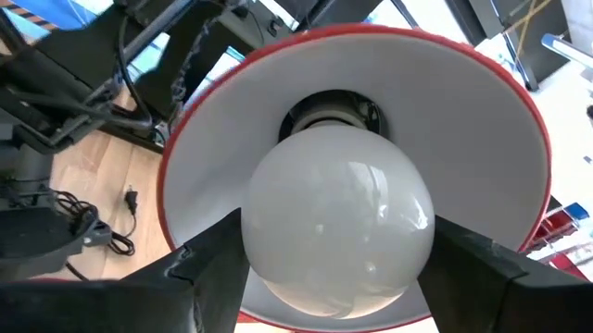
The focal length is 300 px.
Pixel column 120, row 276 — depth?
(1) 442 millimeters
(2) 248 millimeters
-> 1
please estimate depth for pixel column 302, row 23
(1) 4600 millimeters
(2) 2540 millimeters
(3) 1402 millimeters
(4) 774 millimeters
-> 3
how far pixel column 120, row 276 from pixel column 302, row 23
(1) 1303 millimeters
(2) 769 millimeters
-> 1
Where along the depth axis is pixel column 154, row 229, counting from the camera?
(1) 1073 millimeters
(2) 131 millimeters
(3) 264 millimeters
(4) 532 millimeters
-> 4
